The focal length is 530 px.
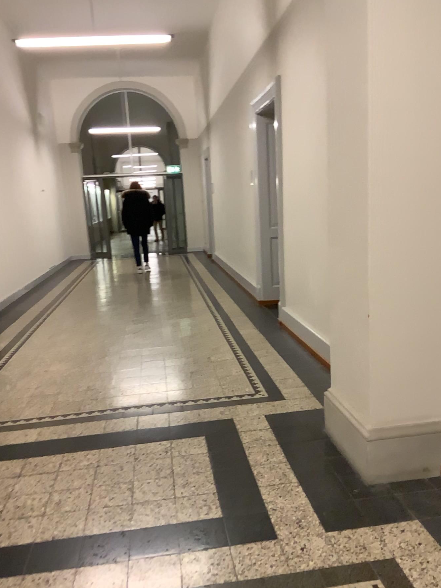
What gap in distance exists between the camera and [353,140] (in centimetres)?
246

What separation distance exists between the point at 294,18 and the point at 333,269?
2.78 metres

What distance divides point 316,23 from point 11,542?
3.79 m

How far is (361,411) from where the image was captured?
258cm

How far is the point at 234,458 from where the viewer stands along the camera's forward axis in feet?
9.25

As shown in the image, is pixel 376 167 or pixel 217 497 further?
pixel 217 497

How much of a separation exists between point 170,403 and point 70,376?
1.10 meters

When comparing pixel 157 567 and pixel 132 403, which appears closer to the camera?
pixel 157 567

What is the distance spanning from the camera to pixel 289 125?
4741 millimetres

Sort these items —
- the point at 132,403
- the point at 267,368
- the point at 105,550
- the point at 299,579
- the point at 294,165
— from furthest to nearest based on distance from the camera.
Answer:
the point at 294,165
the point at 267,368
the point at 132,403
the point at 105,550
the point at 299,579

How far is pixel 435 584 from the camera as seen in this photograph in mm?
1844

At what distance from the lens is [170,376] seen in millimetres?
4169

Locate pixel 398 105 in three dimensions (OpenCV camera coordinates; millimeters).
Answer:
(764, -808, 2249)

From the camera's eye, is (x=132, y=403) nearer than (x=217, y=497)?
No

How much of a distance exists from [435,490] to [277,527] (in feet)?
2.53

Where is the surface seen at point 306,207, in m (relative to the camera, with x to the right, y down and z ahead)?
(0.76, -0.76, 4.62)

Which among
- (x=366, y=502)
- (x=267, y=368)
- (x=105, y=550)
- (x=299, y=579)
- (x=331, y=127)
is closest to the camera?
(x=299, y=579)

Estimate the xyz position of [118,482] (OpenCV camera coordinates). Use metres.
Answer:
(-0.51, 0.95, 2.65)

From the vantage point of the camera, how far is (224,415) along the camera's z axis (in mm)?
3367

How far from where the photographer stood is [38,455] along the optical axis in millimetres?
2988

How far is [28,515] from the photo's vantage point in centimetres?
241

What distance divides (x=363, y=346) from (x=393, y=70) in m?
1.22

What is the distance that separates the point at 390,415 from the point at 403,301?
554 millimetres
